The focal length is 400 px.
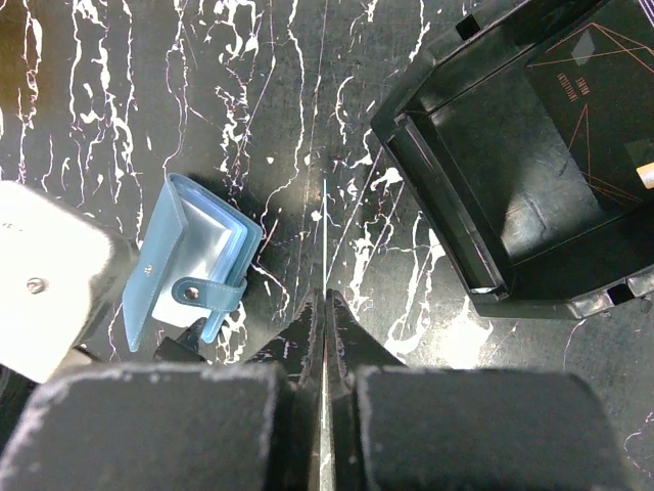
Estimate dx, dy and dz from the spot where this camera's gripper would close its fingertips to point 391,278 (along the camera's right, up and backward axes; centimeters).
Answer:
(4.0, 0.1, -10.6)

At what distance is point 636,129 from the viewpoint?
0.580 ft

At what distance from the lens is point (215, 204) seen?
0.910 feet

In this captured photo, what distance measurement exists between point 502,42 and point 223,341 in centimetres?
26.4

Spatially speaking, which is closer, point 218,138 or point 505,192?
point 505,192

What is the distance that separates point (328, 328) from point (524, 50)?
185 mm

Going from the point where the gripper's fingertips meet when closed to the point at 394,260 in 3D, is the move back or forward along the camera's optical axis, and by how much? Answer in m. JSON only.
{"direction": "forward", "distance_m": 0.102}

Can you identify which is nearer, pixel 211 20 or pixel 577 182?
pixel 577 182

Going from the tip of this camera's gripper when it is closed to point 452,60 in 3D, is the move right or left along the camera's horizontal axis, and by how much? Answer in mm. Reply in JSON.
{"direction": "right", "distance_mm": 49}

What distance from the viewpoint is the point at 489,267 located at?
191 millimetres

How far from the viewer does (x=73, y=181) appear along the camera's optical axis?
33.2 cm

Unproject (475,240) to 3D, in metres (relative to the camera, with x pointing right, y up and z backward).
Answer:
(0.069, 0.004, -0.191)

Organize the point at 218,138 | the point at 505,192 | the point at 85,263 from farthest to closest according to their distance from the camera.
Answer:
1. the point at 218,138
2. the point at 505,192
3. the point at 85,263

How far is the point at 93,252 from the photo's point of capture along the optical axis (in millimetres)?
114

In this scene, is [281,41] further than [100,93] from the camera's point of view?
No

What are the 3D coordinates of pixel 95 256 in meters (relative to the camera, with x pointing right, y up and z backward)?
(-0.068, -0.002, -0.115)

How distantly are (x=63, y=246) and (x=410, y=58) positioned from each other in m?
0.20

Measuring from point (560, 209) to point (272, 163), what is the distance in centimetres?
17.5

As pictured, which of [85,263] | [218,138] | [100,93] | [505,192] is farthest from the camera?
[100,93]

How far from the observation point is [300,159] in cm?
26.0

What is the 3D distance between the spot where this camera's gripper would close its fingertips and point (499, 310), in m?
0.09

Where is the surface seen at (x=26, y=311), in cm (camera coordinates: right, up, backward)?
(-8.4, -1.7, -10.8)

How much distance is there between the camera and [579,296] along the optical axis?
0.15m

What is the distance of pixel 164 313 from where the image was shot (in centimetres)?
28.8

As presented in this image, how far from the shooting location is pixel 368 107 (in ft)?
0.79

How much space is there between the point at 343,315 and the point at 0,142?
397 millimetres

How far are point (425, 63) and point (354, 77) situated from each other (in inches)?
3.66
